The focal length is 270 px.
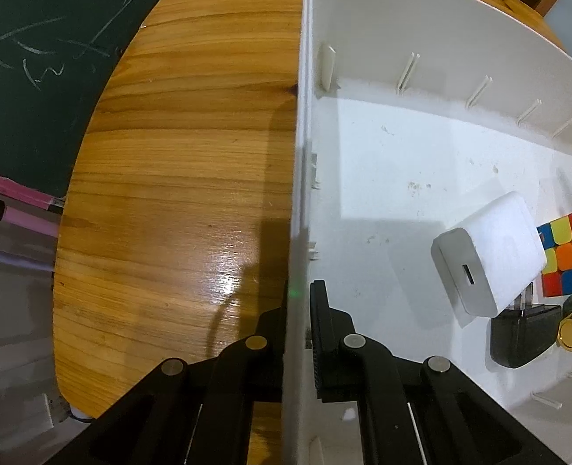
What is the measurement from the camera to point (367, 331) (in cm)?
13.0

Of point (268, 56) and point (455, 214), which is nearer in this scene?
point (455, 214)

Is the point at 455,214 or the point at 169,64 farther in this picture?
the point at 169,64

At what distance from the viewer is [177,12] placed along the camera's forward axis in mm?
180

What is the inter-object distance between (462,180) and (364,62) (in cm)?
9.6

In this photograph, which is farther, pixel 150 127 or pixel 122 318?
pixel 150 127

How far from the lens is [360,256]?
13.7 centimetres

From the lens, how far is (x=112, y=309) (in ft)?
0.438

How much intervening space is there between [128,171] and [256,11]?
0.170 metres

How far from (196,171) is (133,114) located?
0.244 feet

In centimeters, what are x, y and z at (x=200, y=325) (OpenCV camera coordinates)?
(-4.6, 4.9, 13.3)

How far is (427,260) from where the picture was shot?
13.5 cm

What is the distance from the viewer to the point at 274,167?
0.485 ft

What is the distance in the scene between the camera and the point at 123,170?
149 millimetres

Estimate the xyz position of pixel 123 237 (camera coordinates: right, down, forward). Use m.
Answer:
(-0.097, 0.004, 0.141)

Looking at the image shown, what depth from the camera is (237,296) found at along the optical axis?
136 mm

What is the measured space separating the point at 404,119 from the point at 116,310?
0.214m

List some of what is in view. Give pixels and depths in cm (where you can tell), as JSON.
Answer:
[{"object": "white bin", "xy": [297, 172]}, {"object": "round wooden table", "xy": [178, 172], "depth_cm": 14.8}, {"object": "black plug", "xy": [522, 335], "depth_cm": 10.2}, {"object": "green chalkboard", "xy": [37, 35]}, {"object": "white charger", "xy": [488, 256], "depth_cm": 10.5}]
